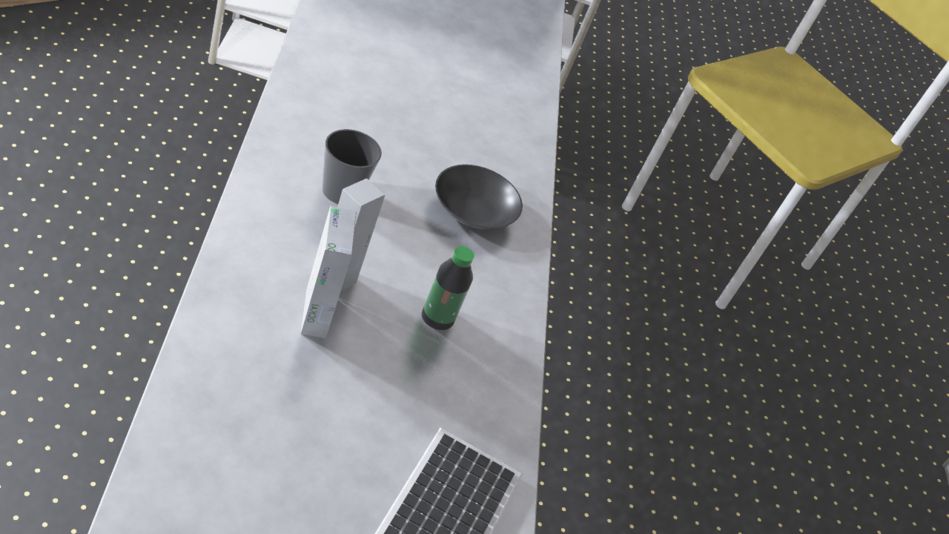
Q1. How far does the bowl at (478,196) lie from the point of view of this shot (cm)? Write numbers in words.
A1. one hundred ninety centimetres

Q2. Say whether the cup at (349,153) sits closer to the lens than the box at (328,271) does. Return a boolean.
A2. false

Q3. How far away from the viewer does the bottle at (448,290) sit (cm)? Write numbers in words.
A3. one hundred sixty-one centimetres

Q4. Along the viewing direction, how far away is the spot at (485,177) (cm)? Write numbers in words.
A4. one hundred ninety-two centimetres

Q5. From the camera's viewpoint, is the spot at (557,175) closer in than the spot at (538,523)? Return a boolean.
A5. false

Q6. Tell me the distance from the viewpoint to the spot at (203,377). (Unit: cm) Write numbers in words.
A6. one hundred forty-eight centimetres

